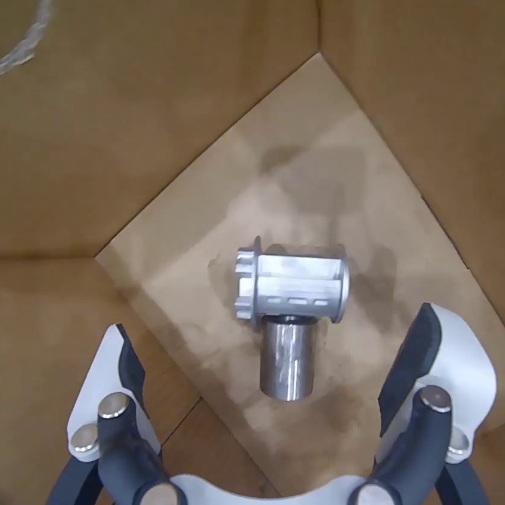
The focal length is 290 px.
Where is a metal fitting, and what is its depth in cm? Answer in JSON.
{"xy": [285, 292], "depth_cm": 16.3}
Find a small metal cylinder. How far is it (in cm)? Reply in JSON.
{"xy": [288, 338], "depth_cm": 17.9}
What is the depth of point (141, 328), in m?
0.222
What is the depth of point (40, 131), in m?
0.107
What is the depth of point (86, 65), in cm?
9.6
